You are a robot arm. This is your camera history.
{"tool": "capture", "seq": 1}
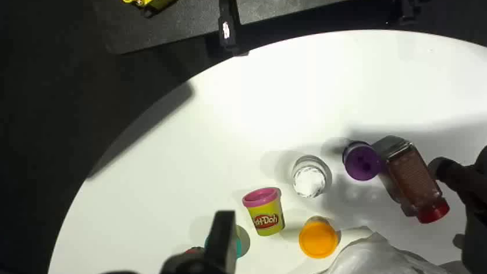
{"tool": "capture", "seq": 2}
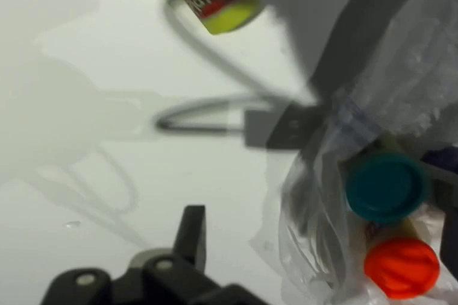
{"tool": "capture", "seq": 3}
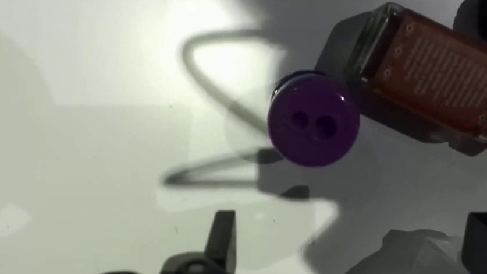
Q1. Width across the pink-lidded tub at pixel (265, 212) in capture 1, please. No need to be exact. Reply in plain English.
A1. The real width of the pink-lidded tub at pixel (265, 212) in capture 1 is roughly 5cm.

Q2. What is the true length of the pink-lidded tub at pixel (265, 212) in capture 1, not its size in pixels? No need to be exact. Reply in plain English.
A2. Measured end to end, the pink-lidded tub at pixel (265, 212) in capture 1 is approximately 7cm.

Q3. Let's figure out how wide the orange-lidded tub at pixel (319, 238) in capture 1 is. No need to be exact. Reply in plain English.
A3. The orange-lidded tub at pixel (319, 238) in capture 1 is approximately 5cm in width.

